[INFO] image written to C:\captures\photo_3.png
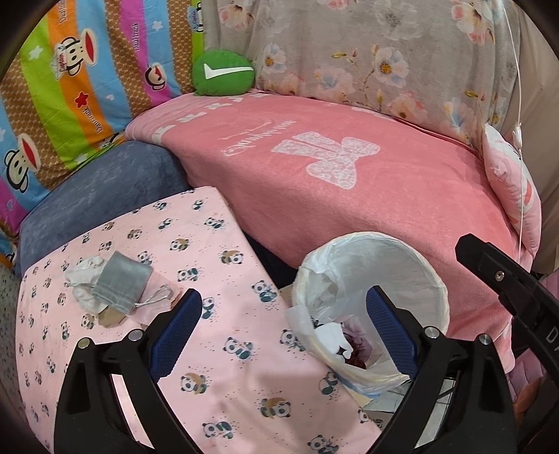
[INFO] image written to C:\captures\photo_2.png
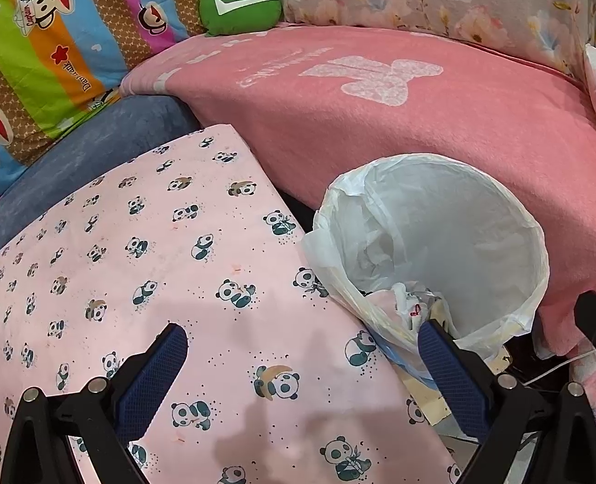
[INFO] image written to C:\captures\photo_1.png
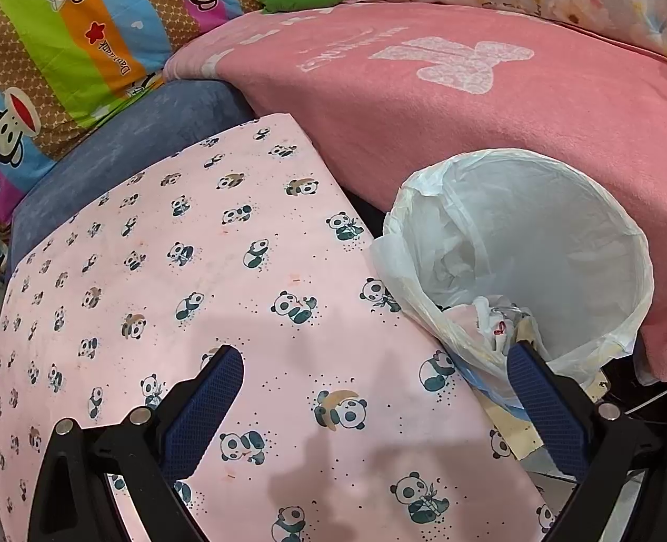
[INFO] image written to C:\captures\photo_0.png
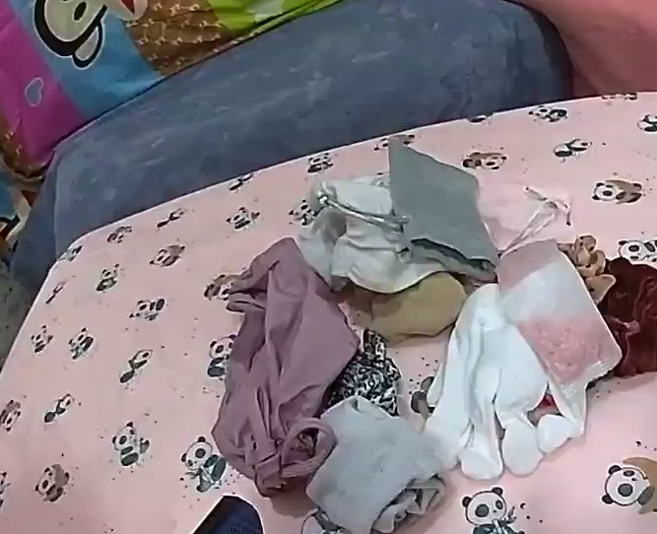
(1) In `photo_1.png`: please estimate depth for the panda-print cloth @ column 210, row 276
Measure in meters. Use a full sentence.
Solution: The camera is separated from the panda-print cloth @ column 210, row 276 by 0.29 m.
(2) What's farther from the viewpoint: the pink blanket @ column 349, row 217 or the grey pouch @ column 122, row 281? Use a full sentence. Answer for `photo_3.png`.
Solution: Comparing the grey pouch @ column 122, row 281 and the pink blanket @ column 349, row 217, the more distant object is the pink blanket.
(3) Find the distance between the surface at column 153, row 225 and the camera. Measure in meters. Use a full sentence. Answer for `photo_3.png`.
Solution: Along the camera's viewing axis, the surface at column 153, row 225 is 0.37 m out.
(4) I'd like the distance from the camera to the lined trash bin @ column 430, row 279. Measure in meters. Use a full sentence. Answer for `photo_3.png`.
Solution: Looking through the camera, the lined trash bin @ column 430, row 279 is about 0.30 m away.
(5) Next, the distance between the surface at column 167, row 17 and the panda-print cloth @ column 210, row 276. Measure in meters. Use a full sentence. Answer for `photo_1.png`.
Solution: The surface at column 167, row 17 and the panda-print cloth @ column 210, row 276 sit about 0.99 m from each other.
